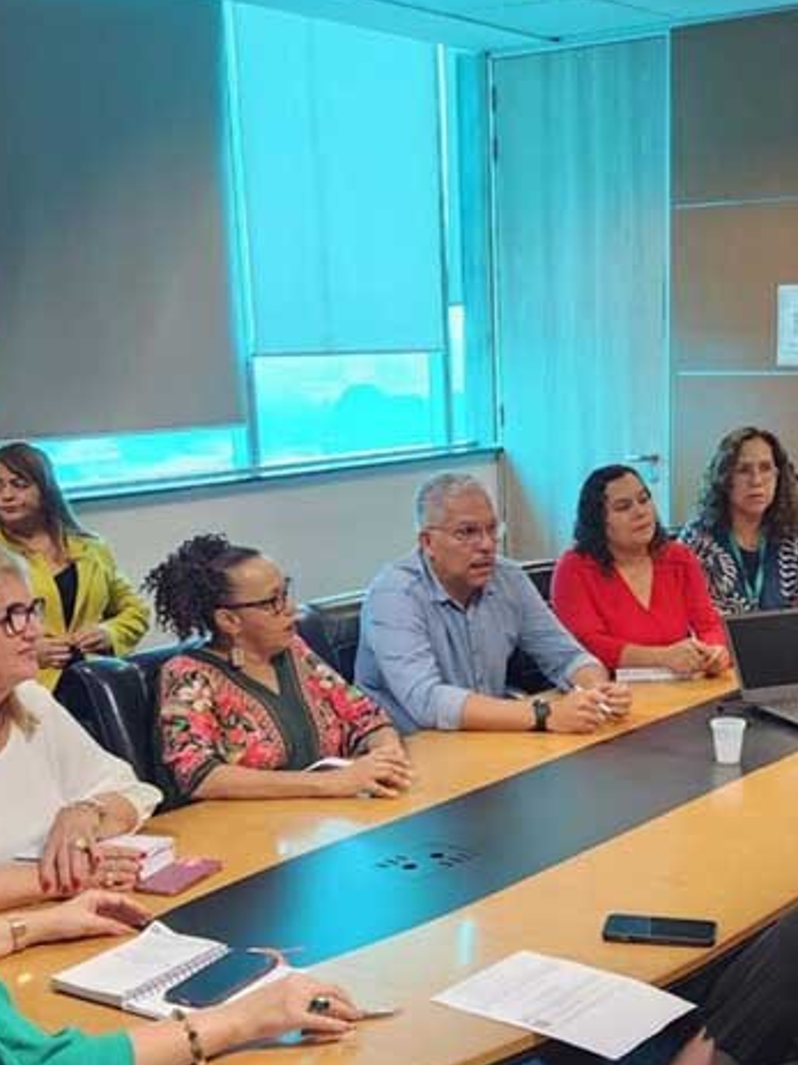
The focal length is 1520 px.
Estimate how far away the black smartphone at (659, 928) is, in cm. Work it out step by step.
Edge pixels: (601, 928), (717, 934)
Actual size across the line of sight: about 16.7 cm
Apparent size = sqrt((717 - 601)^2 + (934 - 928)^2) = 116 px
Depth = focal length * actual size / apparent size = 1520 * 16.7 / 116 = 218.8 cm
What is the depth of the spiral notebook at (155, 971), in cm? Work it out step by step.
Edge pixels: (53, 986), (285, 964)
Actual size across the line of sight: about 31.1 cm
Apparent size = sqrt((285 - 53)^2 + (986 - 964)^2) = 233 px
Depth = focal length * actual size / apparent size = 1520 * 31.1 / 233 = 202.9 cm
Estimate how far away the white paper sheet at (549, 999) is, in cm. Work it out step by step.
Edge pixels: (435, 999), (693, 1005)
Actual size across the line of sight: about 33.4 cm
Apparent size = sqrt((693 - 435)^2 + (1005 - 999)^2) = 258 px
Depth = focal length * actual size / apparent size = 1520 * 33.4 / 258 = 196.8 cm
